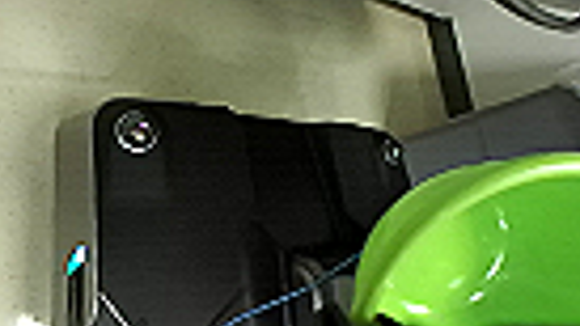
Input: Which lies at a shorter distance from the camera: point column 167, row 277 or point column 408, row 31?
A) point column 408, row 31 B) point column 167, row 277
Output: B
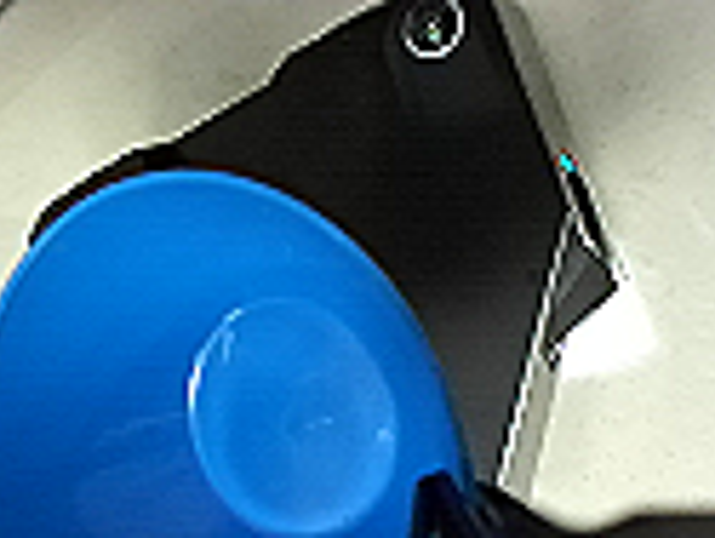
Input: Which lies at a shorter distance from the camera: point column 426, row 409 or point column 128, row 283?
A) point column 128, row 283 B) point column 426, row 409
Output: B
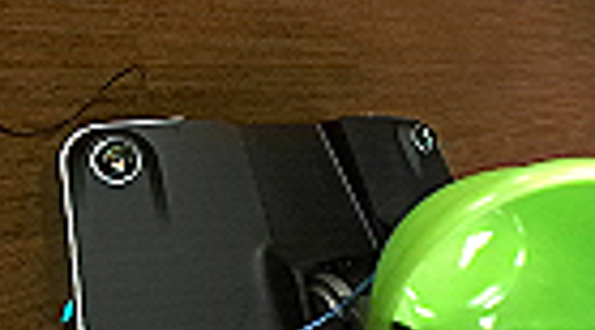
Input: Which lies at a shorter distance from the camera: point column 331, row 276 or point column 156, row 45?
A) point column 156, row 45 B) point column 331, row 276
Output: B
